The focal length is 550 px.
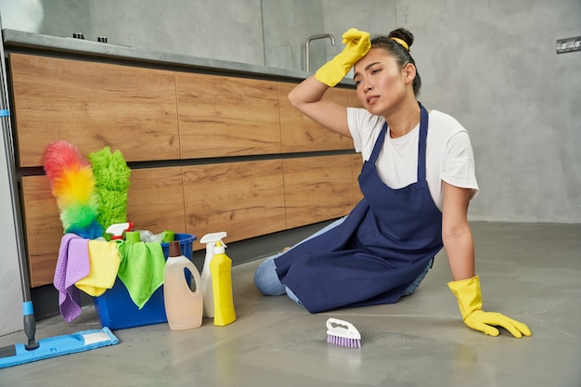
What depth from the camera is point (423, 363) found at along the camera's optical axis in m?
1.31

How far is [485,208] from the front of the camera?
388 centimetres

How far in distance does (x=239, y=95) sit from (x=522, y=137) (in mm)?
2072

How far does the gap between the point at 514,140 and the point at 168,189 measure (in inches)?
97.9

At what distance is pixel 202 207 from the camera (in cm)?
242

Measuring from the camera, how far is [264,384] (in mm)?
1242

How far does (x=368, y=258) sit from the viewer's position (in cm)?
187

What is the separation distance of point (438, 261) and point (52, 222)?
165 cm

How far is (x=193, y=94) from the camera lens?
93.5 inches

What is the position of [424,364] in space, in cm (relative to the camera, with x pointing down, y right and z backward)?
(40, 32, -131)

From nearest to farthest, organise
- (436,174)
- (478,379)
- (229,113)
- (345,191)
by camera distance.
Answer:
(478,379)
(436,174)
(229,113)
(345,191)

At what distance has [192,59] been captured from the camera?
2.34 metres

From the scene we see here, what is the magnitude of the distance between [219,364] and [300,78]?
1934mm

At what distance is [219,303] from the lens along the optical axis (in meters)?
1.72

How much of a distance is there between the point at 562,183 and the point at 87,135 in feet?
9.56

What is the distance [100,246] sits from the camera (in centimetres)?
168

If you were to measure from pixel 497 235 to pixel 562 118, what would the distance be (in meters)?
0.94

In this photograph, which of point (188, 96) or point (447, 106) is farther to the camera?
point (447, 106)

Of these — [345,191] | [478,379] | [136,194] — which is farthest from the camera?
[345,191]

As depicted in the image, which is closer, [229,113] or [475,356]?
[475,356]

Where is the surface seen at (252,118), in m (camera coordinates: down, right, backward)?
(-0.37, -0.18, -2.69)

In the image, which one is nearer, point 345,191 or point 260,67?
point 260,67

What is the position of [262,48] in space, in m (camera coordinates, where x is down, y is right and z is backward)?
(-1.08, -0.21, -4.11)
